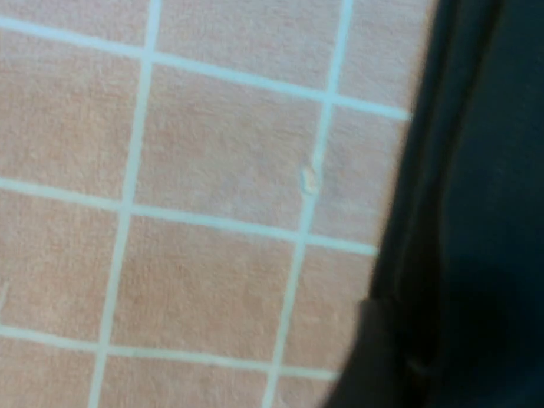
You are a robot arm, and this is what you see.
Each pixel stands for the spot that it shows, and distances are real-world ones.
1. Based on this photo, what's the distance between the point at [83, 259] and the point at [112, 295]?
1.2 cm
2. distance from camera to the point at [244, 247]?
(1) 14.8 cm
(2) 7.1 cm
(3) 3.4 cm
(1)
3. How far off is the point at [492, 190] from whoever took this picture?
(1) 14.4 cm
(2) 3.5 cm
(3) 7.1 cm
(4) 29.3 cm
(1)
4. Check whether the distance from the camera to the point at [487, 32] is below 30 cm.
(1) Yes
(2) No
(1)
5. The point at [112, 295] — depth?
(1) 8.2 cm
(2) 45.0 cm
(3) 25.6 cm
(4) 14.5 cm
(4)
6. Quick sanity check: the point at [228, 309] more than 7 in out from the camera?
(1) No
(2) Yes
(1)
